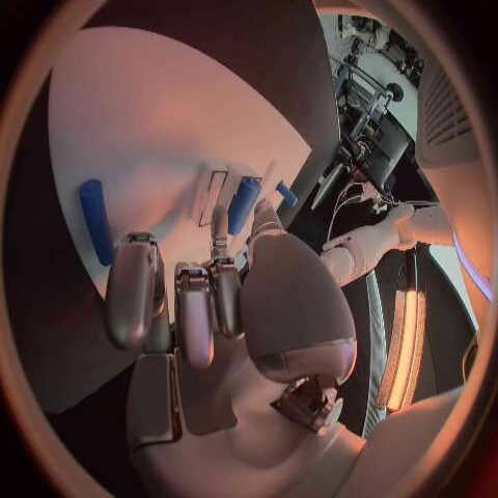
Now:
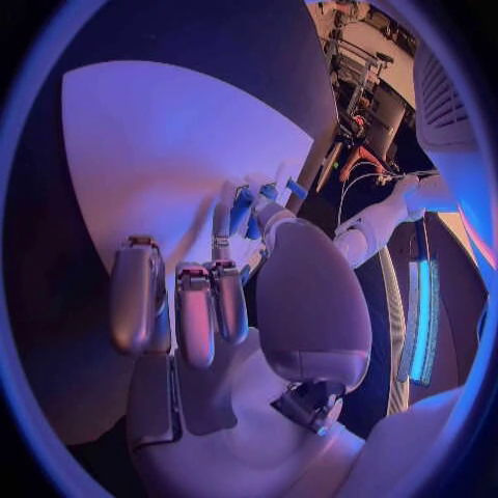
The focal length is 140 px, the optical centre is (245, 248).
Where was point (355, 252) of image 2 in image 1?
[341, 270]
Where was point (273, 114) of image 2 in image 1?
[267, 106]
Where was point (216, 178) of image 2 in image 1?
[196, 157]
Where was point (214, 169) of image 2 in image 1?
[194, 146]
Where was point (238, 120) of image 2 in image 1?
[226, 101]
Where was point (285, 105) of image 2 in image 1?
[282, 101]
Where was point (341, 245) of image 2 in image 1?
[328, 261]
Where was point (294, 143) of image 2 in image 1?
[289, 146]
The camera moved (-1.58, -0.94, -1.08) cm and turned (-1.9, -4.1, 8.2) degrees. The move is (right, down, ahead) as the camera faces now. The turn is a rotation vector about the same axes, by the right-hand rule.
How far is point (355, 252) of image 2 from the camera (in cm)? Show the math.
Same point in image 1: (341, 270)
Lens distortion: too large to triangulate
Depth ≈ 28.5 cm
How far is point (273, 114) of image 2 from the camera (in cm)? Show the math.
Same point in image 1: (267, 106)
Lens distortion: too large to triangulate
Depth ≈ 11.7 cm
